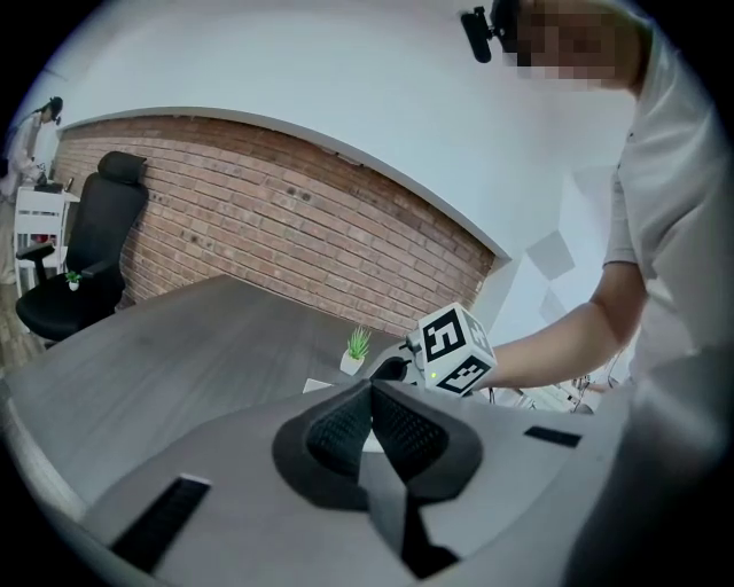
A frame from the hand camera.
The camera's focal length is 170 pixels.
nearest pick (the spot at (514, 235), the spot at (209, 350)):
the spot at (209, 350)
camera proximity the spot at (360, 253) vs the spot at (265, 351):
the spot at (265, 351)
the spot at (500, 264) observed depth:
85.0 centimetres
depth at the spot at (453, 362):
15.0 centimetres
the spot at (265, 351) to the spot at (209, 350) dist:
12.8 centimetres
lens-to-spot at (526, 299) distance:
79.2 centimetres
